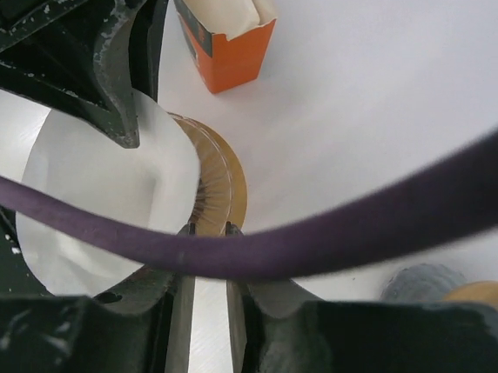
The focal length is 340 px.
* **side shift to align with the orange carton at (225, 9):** Right: 0.011 m.
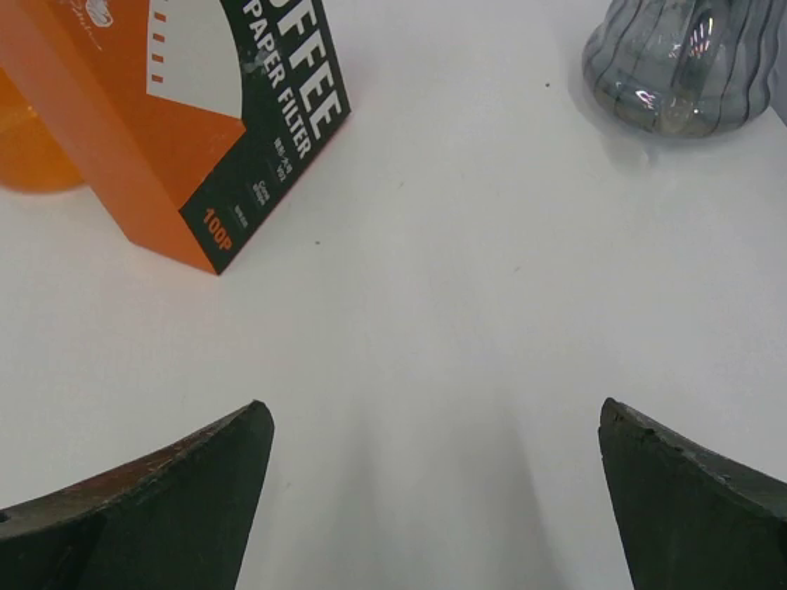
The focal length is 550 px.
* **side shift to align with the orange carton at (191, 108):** Left: 0.097 m.
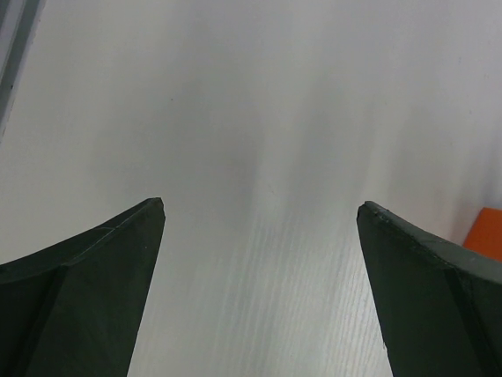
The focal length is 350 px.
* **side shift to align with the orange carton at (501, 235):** Right: 0.156 m.
